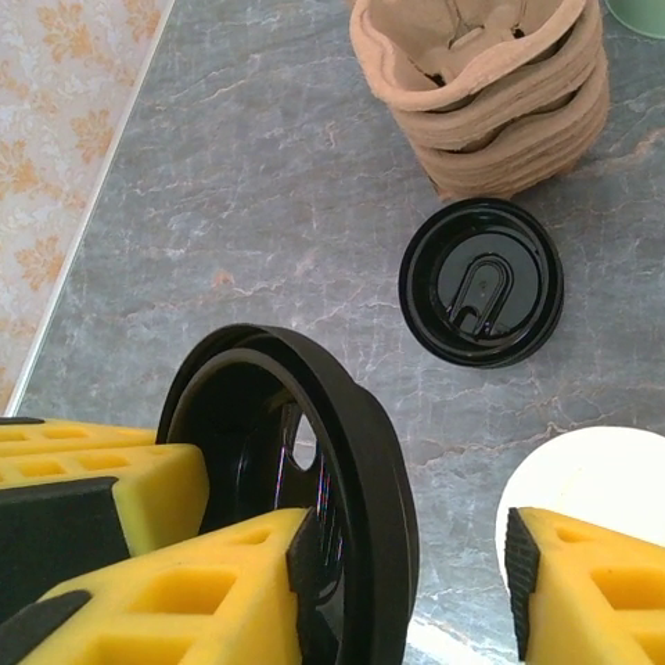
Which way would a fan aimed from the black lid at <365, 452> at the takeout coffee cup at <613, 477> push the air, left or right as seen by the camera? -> right
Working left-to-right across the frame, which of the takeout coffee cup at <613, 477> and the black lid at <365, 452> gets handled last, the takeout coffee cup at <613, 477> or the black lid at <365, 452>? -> the takeout coffee cup
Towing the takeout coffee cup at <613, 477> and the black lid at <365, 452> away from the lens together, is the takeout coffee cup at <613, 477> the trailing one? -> no
